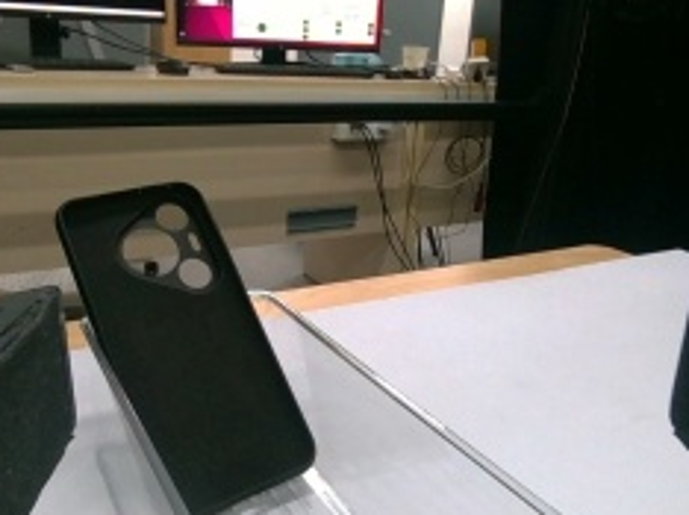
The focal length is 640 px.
How wide is the phone case at [172, 319] where the fingers would close on it?
7.6 centimeters
How long is the phone case at [172, 319], measured along its longest visible side?
16.5 centimeters
i need the depth for the phone case at [172, 319]
31.2 centimeters
